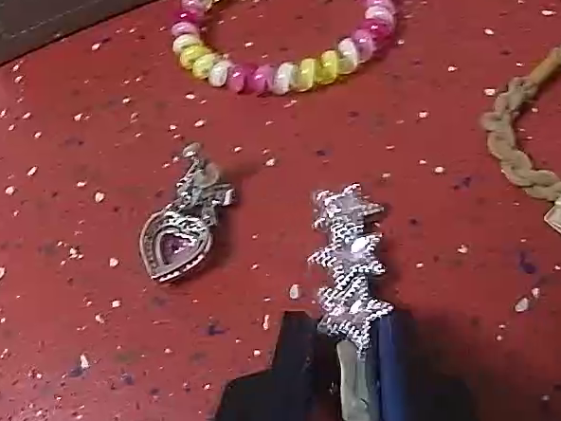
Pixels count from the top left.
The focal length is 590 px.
Do you know how wide the silver heart pendant at (176, 242) is (mm)?

18 millimeters

Camera-to-silver heart pendant at (176, 242) range (mm)?

141 millimeters

